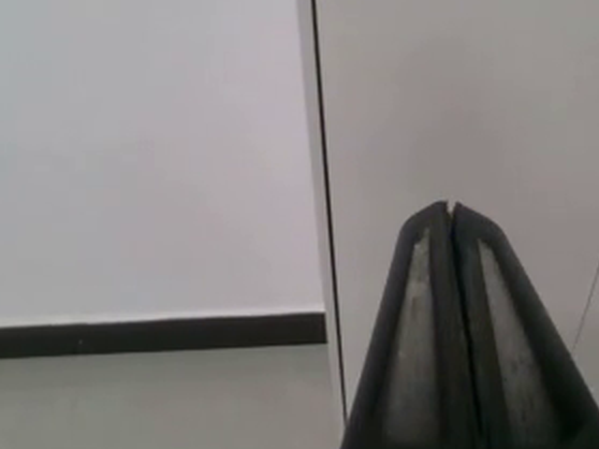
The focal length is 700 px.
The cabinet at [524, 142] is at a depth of 487 millimetres.
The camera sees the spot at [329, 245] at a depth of 545 millimetres.
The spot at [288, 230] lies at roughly 907 millimetres from the camera.
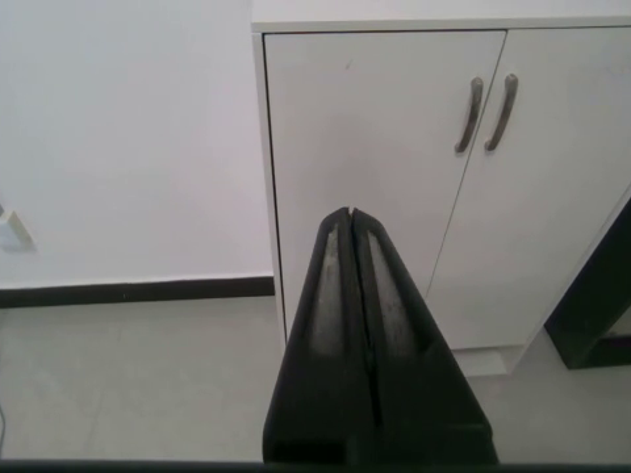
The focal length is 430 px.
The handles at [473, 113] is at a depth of 453 millimetres.
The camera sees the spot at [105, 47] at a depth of 626 millimetres.
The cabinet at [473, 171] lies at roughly 518 millimetres from the camera.
